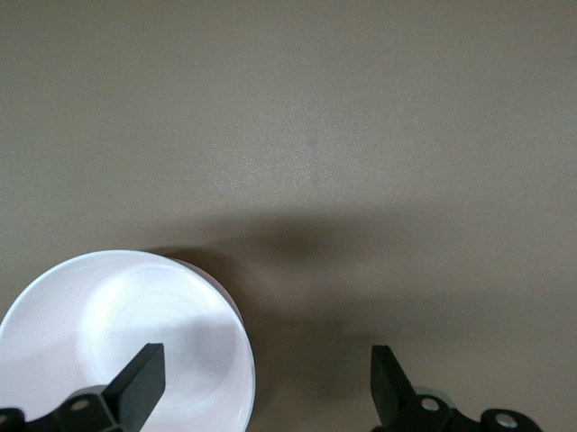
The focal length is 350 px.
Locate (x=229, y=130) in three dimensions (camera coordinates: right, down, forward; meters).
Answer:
(-0.035, -0.050, 0.195)

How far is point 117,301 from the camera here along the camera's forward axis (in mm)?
199

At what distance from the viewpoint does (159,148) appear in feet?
0.642

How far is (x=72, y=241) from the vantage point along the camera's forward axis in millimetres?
199

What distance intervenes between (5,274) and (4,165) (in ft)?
0.206

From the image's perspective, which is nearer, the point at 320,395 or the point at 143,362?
the point at 143,362

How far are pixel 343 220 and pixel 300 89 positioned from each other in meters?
0.077

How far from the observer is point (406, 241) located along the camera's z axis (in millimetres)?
197

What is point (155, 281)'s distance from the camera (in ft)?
0.648

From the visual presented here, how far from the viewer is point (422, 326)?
199 mm

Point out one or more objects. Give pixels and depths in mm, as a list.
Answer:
- pale pink bowl (126, 347): 201 mm

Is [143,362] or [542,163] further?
[542,163]

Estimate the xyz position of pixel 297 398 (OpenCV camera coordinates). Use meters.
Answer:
(0.003, 0.104, 0.202)

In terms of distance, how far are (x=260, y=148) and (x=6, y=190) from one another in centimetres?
14.7

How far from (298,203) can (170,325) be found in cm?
10.1

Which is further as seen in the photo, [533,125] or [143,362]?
[533,125]

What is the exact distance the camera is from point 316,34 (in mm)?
192

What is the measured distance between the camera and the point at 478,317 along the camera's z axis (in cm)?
19.9
